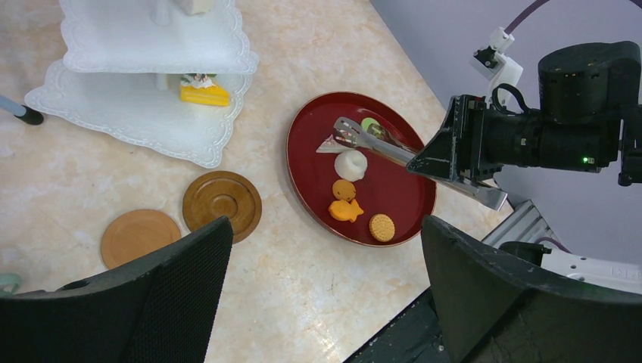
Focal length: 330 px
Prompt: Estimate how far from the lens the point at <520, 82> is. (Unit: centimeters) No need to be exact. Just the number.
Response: 69

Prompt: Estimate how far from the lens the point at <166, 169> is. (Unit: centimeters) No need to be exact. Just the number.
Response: 46

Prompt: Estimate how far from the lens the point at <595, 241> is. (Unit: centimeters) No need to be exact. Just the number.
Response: 69

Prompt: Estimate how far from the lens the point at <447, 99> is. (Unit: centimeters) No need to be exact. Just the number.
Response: 84

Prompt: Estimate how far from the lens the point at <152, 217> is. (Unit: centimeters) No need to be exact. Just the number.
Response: 43

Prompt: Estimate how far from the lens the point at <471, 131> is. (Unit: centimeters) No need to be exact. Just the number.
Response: 38

